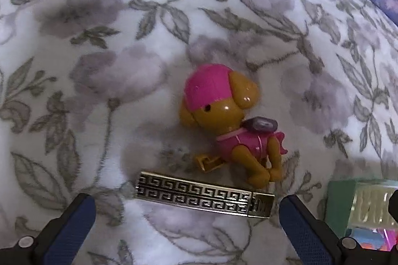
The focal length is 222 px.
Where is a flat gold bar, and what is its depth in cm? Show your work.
Pixel: (205, 198)
Opposite edges: (201, 210), (206, 182)
Apparent size = sqrt((206 - 201)^2 + (210 - 182)^2) = 28 px
Real size: about 1.5 cm
Distance = focal length * real size / apparent size = 222 * 1.5 / 28 = 11.9 cm
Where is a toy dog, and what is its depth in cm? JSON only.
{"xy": [228, 125], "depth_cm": 11.9}
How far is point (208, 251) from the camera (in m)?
0.126
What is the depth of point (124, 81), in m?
0.143
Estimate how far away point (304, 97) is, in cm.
15.6
